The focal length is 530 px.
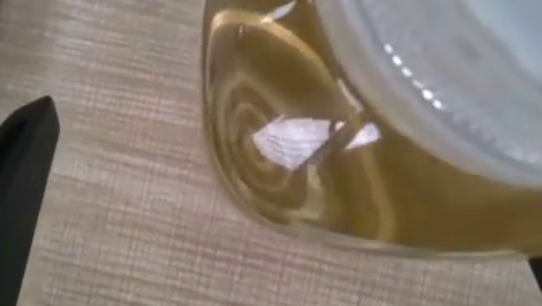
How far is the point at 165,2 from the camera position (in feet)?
0.64

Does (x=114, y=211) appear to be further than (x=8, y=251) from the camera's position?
Yes

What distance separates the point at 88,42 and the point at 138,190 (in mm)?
58

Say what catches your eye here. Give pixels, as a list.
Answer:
- white cap [434, 62]

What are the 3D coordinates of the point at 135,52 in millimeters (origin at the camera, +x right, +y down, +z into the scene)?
(-50, -37, 191)

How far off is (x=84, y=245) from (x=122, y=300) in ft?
0.08

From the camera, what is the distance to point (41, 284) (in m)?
0.18

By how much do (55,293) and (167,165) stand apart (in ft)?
0.20

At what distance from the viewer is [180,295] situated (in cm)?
18.6

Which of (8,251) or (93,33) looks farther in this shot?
(93,33)

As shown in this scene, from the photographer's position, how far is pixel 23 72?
0.19 m

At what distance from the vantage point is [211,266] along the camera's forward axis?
0.616ft

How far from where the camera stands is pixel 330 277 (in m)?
0.19

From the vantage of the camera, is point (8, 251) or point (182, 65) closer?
point (8, 251)

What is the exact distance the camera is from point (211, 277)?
18.7 cm

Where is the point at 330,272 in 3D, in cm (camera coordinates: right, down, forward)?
(2.1, 4.3, 19.2)

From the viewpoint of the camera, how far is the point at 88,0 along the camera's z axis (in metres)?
0.19

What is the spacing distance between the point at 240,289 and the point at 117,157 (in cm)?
6.4
